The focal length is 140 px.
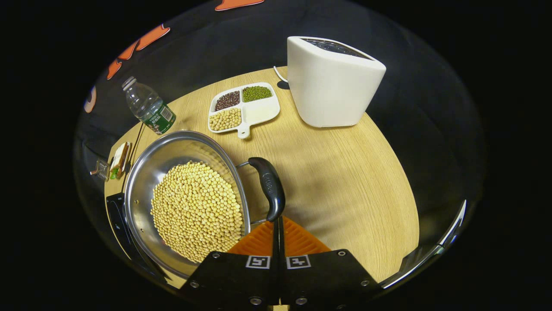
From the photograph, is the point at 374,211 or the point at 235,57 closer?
the point at 374,211

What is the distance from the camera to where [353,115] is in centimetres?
19.0

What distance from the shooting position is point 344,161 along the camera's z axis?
0.651 ft

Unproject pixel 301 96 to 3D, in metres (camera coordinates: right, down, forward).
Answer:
(0.039, -0.111, 0.193)

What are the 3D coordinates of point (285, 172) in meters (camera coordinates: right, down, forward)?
(0.012, 0.022, 0.203)

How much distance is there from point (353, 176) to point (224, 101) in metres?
0.325

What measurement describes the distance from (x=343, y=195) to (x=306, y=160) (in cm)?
8.2

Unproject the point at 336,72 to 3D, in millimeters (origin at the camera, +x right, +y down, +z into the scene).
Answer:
(69, -112, 119)

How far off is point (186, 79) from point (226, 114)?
0.346m

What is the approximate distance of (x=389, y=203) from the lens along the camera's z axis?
15.6 cm

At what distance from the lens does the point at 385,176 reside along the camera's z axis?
0.176m

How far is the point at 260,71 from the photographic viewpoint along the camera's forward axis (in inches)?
14.38

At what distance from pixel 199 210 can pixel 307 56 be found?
0.286 meters

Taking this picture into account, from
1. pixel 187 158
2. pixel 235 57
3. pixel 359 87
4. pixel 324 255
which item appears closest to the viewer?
pixel 324 255

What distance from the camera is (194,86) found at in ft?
1.283

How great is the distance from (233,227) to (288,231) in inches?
3.93

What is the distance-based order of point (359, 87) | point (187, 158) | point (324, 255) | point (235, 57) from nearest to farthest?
1. point (324, 255)
2. point (359, 87)
3. point (187, 158)
4. point (235, 57)

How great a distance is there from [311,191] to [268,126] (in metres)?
0.150

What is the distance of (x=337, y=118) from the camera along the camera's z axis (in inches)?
7.86

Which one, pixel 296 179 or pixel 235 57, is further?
pixel 235 57

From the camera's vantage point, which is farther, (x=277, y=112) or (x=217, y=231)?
(x=277, y=112)

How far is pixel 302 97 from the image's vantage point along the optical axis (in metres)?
0.192

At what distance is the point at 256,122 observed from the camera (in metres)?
0.238
